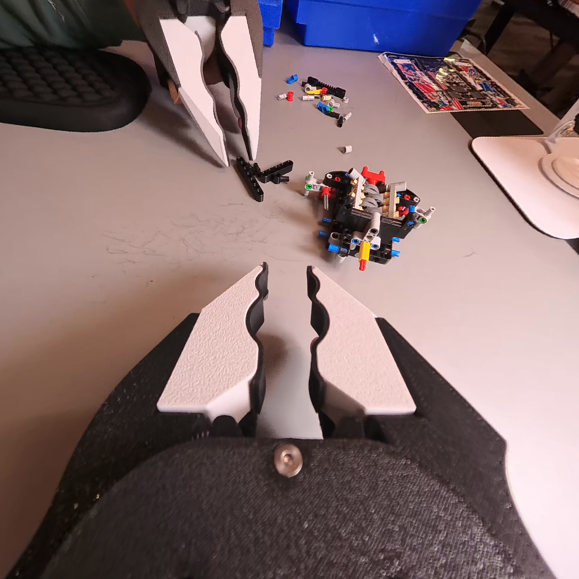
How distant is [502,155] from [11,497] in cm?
52.3

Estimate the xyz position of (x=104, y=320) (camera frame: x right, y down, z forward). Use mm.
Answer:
(-122, 21, 161)

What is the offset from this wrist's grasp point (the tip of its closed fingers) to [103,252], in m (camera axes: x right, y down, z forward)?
(-0.140, -0.013, 0.031)

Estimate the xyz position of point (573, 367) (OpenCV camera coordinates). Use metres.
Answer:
(0.220, 0.060, 0.188)

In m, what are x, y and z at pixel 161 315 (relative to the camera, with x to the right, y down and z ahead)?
(-0.088, 0.018, 0.167)

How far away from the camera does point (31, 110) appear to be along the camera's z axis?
0.223 meters

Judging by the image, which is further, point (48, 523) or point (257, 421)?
point (257, 421)

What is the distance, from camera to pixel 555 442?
162 mm

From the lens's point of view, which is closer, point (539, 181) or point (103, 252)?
point (103, 252)

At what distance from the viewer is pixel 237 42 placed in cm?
19.8

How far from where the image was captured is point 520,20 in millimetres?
2831

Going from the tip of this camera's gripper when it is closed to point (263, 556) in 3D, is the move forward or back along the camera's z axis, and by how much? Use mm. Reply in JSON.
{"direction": "back", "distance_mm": 114}

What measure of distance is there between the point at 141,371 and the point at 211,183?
203 mm

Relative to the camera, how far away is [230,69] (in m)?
0.207

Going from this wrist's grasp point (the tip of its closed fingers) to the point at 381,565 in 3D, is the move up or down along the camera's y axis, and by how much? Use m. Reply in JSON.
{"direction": "down", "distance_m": 0.057}

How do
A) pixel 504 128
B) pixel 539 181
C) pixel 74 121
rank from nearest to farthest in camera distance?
pixel 74 121 → pixel 539 181 → pixel 504 128

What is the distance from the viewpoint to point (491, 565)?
3.8 centimetres

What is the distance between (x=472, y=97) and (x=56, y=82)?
1.777 feet

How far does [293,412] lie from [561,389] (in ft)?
0.656

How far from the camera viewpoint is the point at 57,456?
12.7 centimetres

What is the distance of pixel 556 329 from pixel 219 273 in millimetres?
281

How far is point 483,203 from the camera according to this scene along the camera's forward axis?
266 mm

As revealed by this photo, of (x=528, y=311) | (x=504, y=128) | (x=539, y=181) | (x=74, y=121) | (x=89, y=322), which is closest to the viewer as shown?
(x=89, y=322)

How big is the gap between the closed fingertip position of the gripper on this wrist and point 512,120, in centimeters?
46.1

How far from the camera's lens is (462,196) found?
0.268m

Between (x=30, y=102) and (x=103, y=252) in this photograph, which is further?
(x=30, y=102)

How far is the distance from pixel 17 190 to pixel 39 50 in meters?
0.193
